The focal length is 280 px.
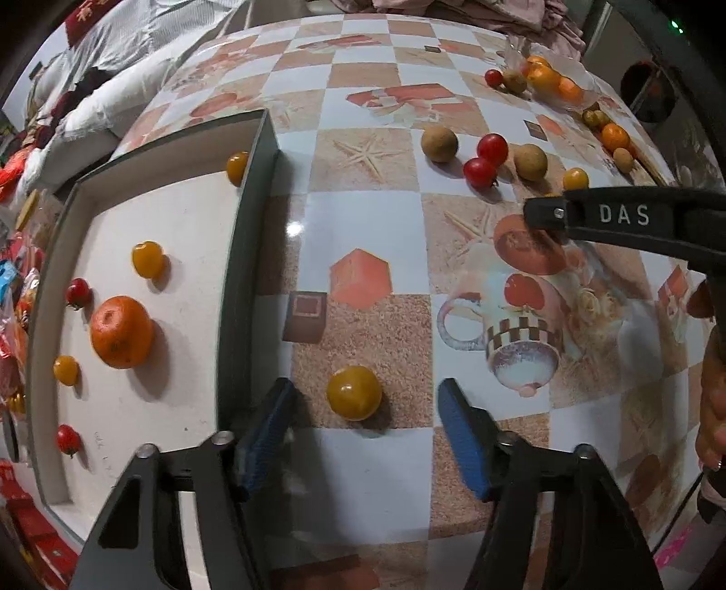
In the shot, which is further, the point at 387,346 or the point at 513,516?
the point at 387,346

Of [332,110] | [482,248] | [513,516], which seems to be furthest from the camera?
[332,110]

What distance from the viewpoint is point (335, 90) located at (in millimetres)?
185

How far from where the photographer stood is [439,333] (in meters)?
0.130

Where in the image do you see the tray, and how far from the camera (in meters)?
(247, 253), 0.123 meters

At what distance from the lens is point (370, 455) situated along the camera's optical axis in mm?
114

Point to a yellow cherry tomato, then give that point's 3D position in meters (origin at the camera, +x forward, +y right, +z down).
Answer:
(354, 392), at (0.105, -0.004, 0.032)

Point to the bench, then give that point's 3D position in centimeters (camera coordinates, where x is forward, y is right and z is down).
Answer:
[363, 218], at (14.7, -0.2, -5.0)

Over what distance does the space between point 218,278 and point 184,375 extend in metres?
0.054

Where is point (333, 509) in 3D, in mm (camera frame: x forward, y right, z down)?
(107, -15, 93)

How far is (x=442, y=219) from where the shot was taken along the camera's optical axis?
146 millimetres

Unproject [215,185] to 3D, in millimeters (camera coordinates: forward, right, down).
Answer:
(154, -100, -83)

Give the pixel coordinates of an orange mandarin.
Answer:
(120, 331)

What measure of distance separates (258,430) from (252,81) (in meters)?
0.309

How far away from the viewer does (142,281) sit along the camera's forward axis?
133mm

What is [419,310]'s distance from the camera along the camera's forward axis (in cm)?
13.2

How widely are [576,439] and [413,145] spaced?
20.9 centimetres

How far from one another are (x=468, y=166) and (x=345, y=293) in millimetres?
106

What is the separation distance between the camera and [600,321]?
0.130 m

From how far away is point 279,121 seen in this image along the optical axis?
173 millimetres

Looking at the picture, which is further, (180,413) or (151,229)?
(151,229)
